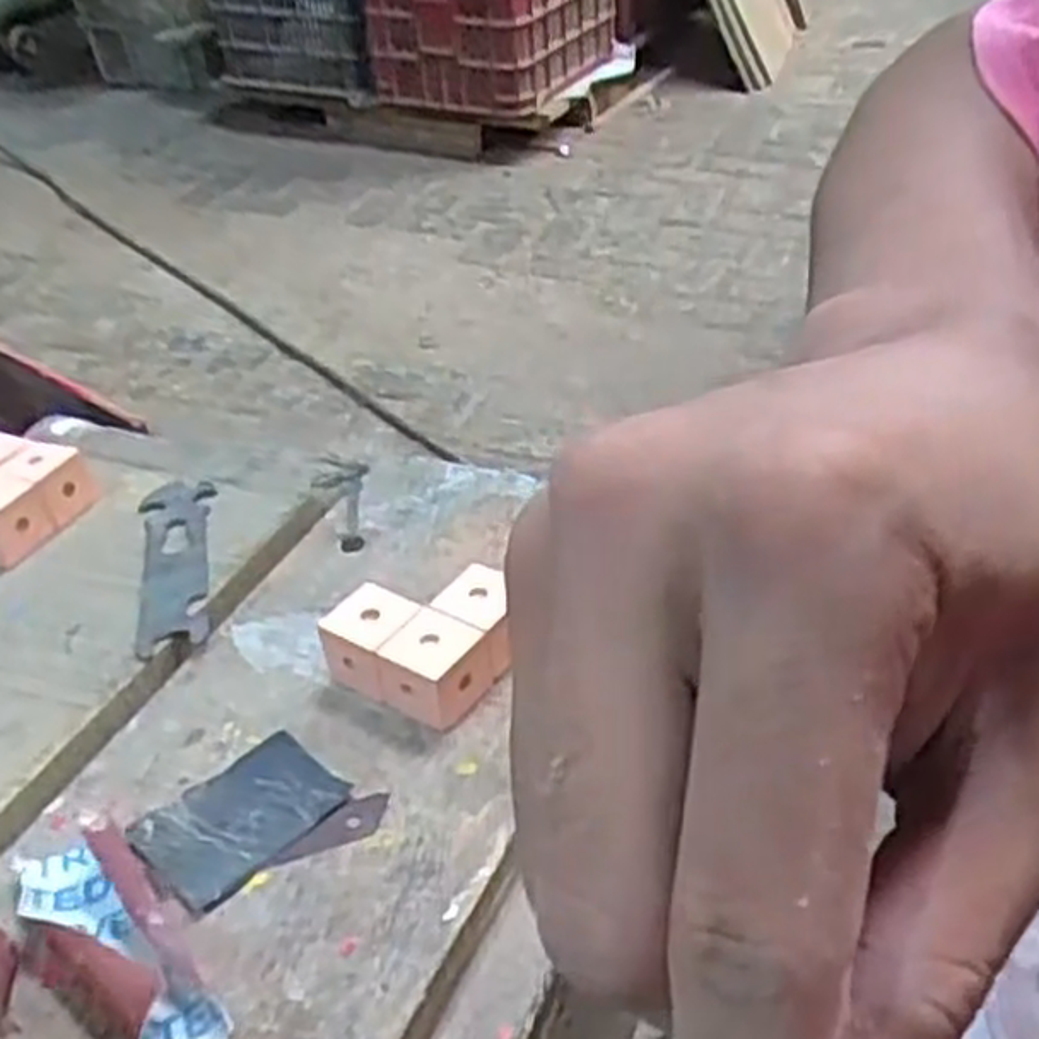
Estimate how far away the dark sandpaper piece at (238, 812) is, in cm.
43.5
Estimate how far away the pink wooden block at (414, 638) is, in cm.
48.4
